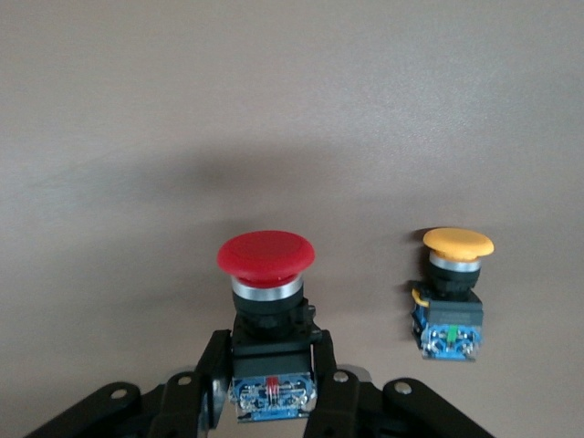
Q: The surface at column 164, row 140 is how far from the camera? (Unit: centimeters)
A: Approximately 22.6 cm.
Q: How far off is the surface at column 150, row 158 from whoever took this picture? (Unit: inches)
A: Approximately 9.0 in.
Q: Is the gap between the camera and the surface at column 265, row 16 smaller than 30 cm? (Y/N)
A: Y.
